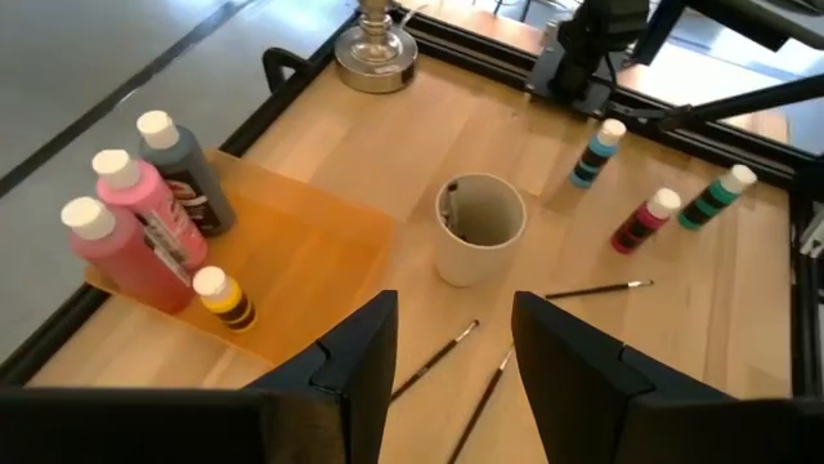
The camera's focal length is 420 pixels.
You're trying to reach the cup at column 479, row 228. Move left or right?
right
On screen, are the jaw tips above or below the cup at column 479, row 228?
below
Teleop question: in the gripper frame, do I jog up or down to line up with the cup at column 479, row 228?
down
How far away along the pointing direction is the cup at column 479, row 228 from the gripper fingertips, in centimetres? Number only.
34.2
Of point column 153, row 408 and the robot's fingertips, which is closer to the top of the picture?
the robot's fingertips
